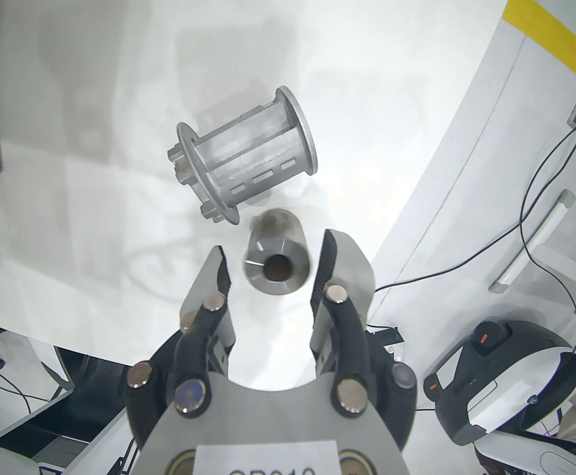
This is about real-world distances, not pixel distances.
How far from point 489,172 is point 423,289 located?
1.520ft

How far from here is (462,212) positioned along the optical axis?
0.697 m

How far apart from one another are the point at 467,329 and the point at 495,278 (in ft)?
0.872

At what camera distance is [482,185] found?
65.6 centimetres

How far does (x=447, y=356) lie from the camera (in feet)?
3.247

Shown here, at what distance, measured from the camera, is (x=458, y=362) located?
36.76 inches

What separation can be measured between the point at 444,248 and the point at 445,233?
0.061 m

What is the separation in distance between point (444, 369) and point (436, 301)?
43.1 cm

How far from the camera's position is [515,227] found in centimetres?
71.4

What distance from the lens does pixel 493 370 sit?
2.587 feet

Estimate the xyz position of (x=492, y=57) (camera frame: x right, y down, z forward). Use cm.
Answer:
(59.2, -52.8, 50.4)

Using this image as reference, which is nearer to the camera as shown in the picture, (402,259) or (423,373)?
(402,259)

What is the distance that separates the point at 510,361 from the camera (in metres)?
0.754

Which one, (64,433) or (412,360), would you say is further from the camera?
(412,360)

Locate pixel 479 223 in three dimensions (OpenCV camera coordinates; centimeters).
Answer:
(69.4, -8.3, 71.2)

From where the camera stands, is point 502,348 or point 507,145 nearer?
point 507,145

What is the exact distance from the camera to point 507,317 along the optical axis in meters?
0.890
